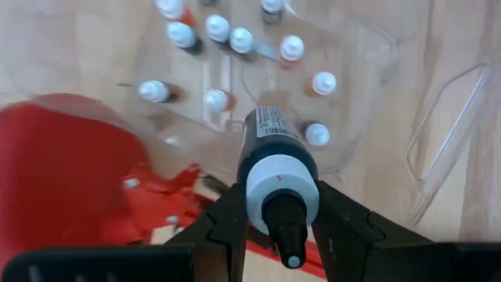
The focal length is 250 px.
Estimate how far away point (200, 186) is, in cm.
17.6
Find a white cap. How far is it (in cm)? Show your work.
Pixel: (293, 45)
Endpoints: (292, 35), (292, 60)
Span in the image = 60 - 35 = 25 px
Physical span ≈ 2.1 cm
Depth = focal length * physical span / span in the image = 250 * 2.1 / 25 = 21.0 cm
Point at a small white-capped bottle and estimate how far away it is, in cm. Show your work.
Pixel: (272, 11)
Endpoints: (261, 11), (282, 11)
Span in the image = 282 - 261 = 21 px
Physical span ≈ 1.9 cm
Depth = focal length * physical span / span in the image = 250 * 1.9 / 21 = 22.6 cm
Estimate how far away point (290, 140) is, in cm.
10.5
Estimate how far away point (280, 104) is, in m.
0.240
